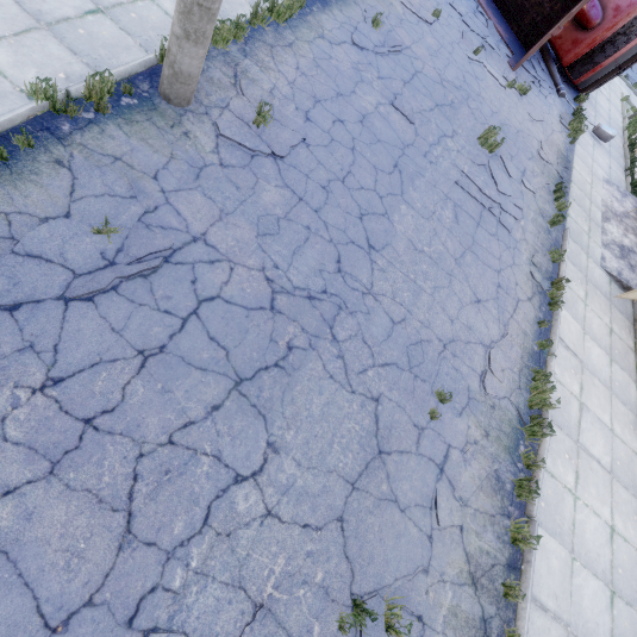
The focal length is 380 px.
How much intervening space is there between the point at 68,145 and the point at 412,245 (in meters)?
5.55

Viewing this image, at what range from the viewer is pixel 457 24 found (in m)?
12.4

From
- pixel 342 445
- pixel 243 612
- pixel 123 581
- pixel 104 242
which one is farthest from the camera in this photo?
pixel 342 445

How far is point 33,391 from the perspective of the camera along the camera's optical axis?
11.7ft

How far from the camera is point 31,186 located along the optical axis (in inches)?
162

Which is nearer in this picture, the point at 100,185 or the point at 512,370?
the point at 100,185

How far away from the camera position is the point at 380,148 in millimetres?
7694

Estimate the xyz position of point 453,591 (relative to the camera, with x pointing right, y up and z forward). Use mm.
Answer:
(1712, -3466, 5133)

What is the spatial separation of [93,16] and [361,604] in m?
8.43

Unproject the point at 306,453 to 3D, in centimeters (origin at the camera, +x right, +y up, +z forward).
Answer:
(-15, -162, 473)

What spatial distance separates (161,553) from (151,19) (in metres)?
7.41

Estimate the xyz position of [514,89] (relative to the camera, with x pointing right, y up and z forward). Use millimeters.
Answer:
(6757, 7900, 12842)

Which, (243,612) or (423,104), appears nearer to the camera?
(243,612)

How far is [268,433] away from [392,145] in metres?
6.44

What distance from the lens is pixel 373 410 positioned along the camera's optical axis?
17.8ft

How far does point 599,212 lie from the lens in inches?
496

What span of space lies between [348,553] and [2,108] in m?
6.54

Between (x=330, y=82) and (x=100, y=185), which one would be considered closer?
(x=100, y=185)

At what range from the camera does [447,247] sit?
766 cm

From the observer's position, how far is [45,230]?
3992mm

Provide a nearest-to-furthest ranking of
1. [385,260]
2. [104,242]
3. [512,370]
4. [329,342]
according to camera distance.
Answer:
[104,242] < [329,342] < [385,260] < [512,370]

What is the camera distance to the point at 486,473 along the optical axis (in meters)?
6.01

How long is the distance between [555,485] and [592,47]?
55.3 ft
